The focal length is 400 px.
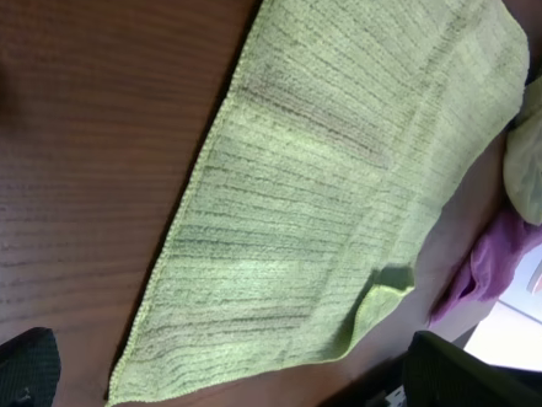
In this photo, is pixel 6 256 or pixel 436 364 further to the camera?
pixel 6 256

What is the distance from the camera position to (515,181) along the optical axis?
491mm

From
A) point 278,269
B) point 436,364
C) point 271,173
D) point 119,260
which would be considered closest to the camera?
point 436,364

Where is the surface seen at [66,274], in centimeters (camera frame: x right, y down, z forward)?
(-8.2, 2.9, 15.3)

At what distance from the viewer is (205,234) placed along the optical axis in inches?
7.81

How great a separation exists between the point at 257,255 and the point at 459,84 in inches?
8.24

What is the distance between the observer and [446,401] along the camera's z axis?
8.1 centimetres

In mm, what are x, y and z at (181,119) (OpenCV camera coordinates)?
(-36, -34, 159)

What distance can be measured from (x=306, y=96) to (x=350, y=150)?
6.3cm

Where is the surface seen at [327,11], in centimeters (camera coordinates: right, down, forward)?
(2.6, -8.9, 18.9)

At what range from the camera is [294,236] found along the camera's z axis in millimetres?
255

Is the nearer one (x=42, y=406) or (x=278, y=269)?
(x=42, y=406)

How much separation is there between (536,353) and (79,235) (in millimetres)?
3830

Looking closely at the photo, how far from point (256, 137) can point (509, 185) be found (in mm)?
418

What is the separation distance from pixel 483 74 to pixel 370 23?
0.173m

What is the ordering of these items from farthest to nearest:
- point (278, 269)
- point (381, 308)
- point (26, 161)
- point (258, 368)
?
point (381, 308), point (258, 368), point (278, 269), point (26, 161)

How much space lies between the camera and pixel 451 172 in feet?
1.278

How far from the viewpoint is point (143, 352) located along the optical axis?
20.4 centimetres

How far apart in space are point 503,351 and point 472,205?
11.186ft

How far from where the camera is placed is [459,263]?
559mm

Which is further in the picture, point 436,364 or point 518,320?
point 518,320

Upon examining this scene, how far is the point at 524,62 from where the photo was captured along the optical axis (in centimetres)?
38.6

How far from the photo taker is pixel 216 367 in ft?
0.856
